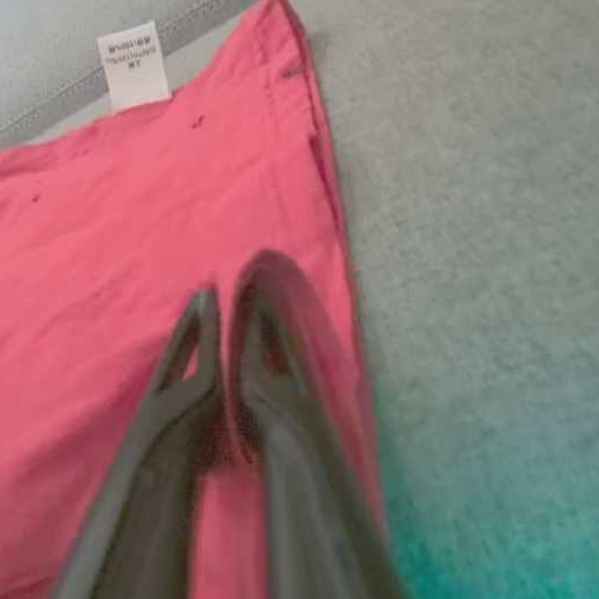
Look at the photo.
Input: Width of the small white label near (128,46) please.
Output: 2.5cm.
